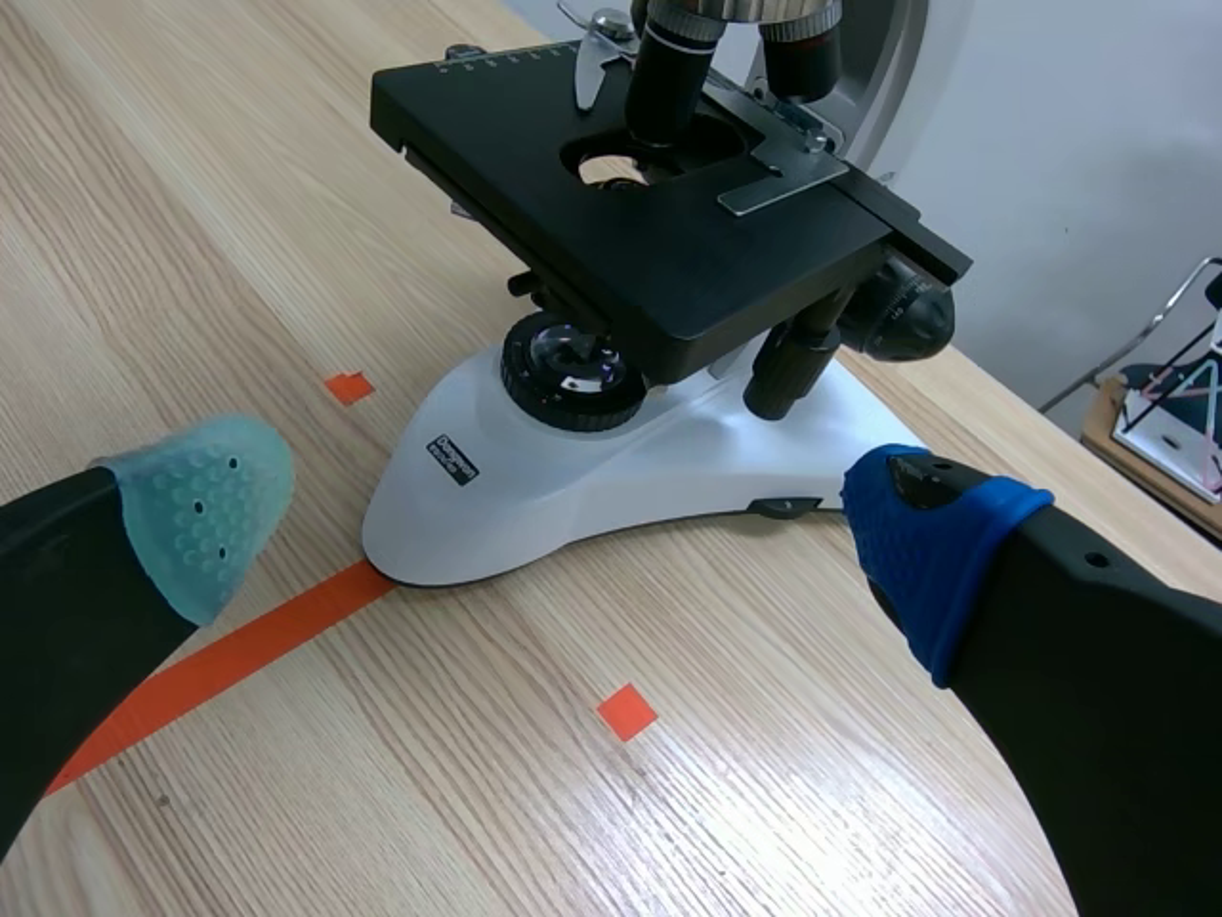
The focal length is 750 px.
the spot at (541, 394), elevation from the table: 8.5 cm.
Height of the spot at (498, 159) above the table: 18.6 cm.
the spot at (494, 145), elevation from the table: 18.7 cm.
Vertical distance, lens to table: 30.7 cm.
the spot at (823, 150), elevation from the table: 18.8 cm.
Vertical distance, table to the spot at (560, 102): 18.8 cm.
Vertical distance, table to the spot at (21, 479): 0.0 cm.
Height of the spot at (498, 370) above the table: 7.4 cm.
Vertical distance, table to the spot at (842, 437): 5.3 cm.
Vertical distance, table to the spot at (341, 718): 0.0 cm.
